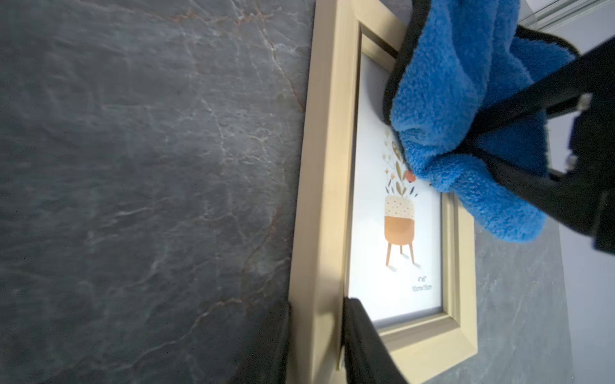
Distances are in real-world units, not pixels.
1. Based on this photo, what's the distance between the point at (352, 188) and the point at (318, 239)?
~35 mm.
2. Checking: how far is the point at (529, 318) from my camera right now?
~249 mm.
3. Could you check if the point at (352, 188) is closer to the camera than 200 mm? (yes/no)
Yes.
